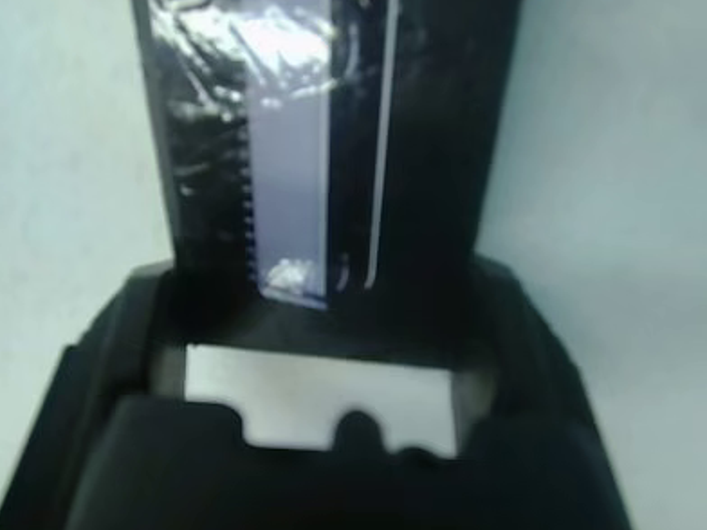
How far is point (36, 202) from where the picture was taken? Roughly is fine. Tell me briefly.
13 centimeters.
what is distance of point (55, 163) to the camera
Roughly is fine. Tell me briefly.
Roughly 13 centimeters.
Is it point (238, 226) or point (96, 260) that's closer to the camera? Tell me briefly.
Point (238, 226), it seems.
